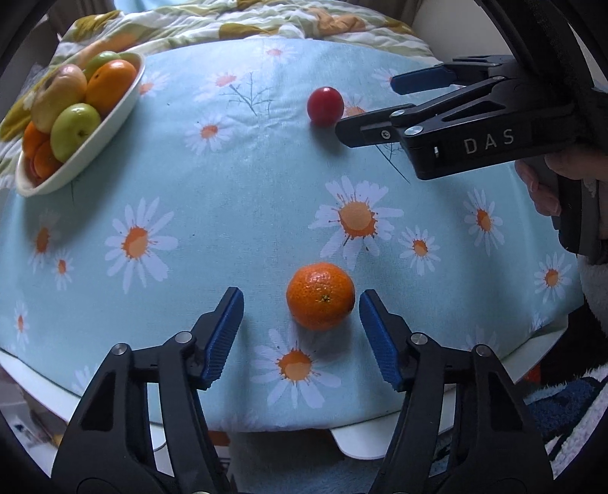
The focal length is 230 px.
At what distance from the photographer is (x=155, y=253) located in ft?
0.428

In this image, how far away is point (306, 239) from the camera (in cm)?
14.6

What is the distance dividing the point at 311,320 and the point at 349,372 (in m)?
0.049

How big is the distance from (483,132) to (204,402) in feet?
0.633

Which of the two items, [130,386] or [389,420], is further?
[389,420]

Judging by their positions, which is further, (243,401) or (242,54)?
(242,54)

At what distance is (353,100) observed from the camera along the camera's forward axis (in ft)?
0.637

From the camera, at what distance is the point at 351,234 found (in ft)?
0.493

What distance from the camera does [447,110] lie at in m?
0.080

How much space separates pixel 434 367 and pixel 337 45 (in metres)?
0.337

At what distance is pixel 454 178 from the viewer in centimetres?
18.0

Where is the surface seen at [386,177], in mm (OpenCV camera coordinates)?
(64, -42, 169)

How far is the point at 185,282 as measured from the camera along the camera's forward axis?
0.128 meters

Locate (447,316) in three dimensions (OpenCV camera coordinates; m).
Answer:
(0.105, 0.061, 0.139)

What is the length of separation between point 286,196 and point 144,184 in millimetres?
108

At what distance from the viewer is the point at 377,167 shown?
171 mm

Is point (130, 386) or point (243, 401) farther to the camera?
point (243, 401)

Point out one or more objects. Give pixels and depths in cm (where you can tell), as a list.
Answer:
- mandarin (320, 295): 10.6 cm
- red round fruit (325, 105): 15.5 cm
- white oval bowl (114, 114)
- tablecloth (236, 213): 14.6 cm
